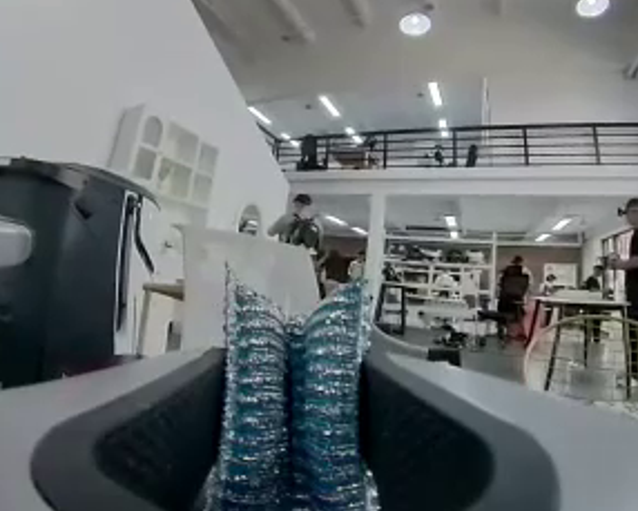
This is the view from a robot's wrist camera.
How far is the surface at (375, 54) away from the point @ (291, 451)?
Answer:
6.52 metres
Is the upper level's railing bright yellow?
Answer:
No, the railing is dark, close to black.
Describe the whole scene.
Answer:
Two shiny blue-and-silver ribbed gripper fingers stand upright in the foreground, in front of a bright, high-ceilinged workspace. Several people are in the background, near tables and shelves. An upper level with a dark railing runs across the back, and a large dark bin-like object stands on the left.
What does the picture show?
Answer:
It shows a gripper's shiny ribbed fingers up close, with a busy indoor workspace and an upper level behind them.
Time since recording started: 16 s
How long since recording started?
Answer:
It has been 16 seconds since recording started.
